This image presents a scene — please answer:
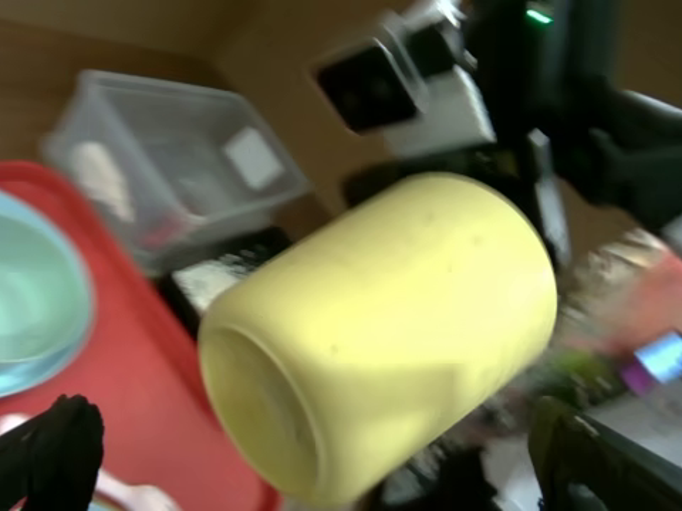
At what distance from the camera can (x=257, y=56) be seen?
921 millimetres

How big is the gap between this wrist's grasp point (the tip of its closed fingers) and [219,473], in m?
0.367

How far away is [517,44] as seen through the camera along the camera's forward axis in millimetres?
238

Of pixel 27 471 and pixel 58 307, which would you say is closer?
pixel 27 471

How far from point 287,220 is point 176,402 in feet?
1.468

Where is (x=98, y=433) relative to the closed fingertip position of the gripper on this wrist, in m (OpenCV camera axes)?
(-0.044, 0.003, -0.002)

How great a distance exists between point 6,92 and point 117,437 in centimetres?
37.8

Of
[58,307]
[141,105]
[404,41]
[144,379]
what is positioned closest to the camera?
[404,41]

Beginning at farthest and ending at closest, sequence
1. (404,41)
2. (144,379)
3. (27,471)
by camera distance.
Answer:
(144,379) → (404,41) → (27,471)

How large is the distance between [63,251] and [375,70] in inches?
12.86

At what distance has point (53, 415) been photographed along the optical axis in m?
0.079

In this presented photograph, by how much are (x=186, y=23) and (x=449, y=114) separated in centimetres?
74.6

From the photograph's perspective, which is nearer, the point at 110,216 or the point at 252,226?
the point at 110,216

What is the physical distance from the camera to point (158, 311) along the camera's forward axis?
1.458 ft

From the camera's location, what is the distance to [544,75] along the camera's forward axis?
0.243m

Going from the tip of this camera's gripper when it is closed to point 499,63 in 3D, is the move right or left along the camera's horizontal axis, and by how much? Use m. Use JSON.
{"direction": "right", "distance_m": 0.089}

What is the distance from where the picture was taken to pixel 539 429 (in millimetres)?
94

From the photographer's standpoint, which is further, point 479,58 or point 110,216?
point 110,216

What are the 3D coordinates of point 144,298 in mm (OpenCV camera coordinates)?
(-194, 43, 444)

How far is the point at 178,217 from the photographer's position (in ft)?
1.378

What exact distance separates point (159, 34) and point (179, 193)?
35.1cm

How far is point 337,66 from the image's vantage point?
8.08 inches

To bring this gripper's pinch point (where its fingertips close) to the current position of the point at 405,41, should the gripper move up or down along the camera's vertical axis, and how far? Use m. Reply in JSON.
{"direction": "up", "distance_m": 0.122}

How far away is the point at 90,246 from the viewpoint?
43.6 cm

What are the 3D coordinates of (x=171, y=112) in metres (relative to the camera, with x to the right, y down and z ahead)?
(-0.219, -0.183, 0.581)

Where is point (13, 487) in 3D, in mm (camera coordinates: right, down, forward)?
(-50, 35, 66)

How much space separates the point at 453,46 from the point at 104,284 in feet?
1.227
